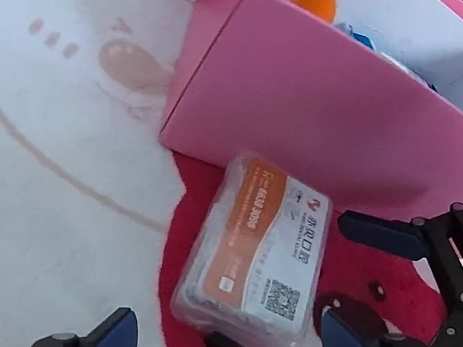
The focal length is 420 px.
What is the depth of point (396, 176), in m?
0.22
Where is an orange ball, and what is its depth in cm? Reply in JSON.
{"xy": [317, 0], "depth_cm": 30.0}
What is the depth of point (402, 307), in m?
0.25
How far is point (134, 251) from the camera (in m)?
0.19
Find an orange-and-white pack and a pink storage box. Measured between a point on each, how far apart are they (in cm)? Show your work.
Orange-and-white pack: at (249, 280), depth ≈ 17.7 cm
Pink storage box: at (270, 81), depth ≈ 17.1 cm
Offset across the image ≈ 8.6 cm
Depth offset = 17.7 − 17.1 = 0.6 cm
Straight-line distance = √(offset across the image² + depth offset²) = √(8.6² + 0.6²) = 8.6 cm
